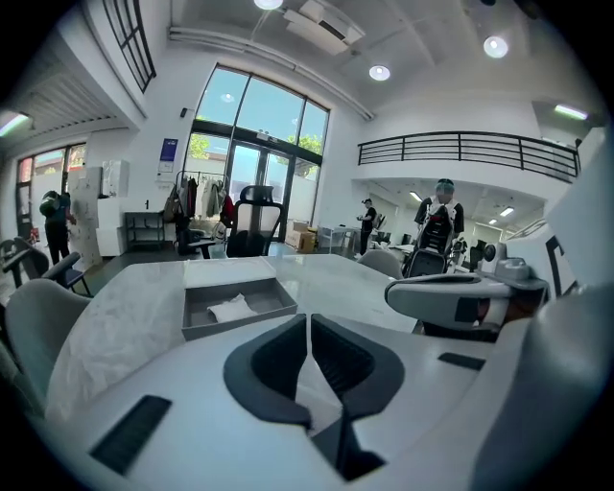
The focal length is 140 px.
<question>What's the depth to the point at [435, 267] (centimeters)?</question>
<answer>Somewhere near 99.5 centimeters.</answer>
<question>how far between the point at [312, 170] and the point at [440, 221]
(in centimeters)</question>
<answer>Looks like 380.7 centimeters.</answer>
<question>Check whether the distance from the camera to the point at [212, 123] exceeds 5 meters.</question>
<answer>No.</answer>
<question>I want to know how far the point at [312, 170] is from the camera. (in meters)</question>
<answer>Roughly 4.066 meters from the viewpoint.</answer>
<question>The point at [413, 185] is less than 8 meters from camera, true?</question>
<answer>Yes.</answer>
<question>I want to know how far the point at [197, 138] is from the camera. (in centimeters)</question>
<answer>Looks like 222.4 centimeters.</answer>
